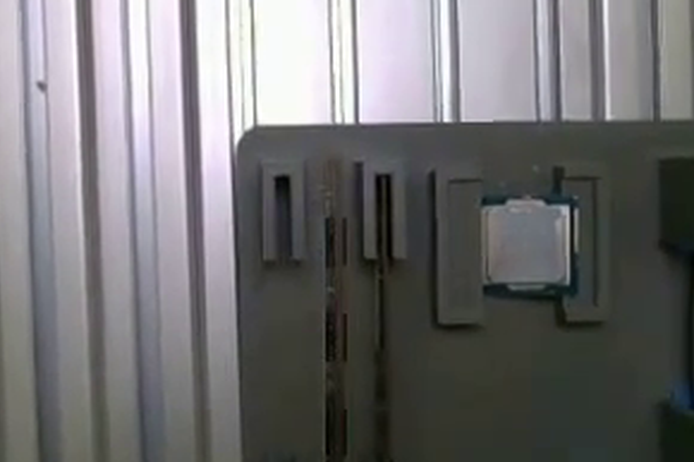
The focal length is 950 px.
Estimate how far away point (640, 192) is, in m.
0.35
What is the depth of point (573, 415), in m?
0.36
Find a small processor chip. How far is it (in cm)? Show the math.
Pixel: (527, 245)
Edge pixels: (528, 197), (528, 293)
Size in pixels = 293 - 197 = 96 px
Real size ~ 3.5 cm
Depth = focal length * real size / size in pixels = 950 * 3.5 / 96 = 34.6 cm
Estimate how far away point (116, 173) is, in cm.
36.0
